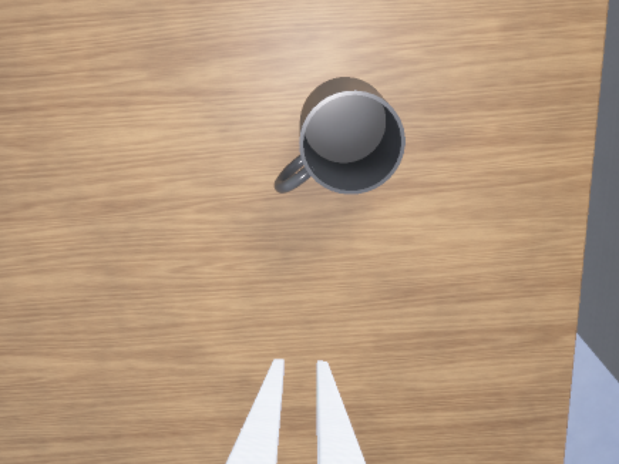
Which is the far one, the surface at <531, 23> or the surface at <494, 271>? The surface at <494, 271>
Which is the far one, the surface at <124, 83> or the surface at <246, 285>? The surface at <246, 285>
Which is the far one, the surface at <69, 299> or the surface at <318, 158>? The surface at <69, 299>
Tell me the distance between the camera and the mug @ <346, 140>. 19.5 inches
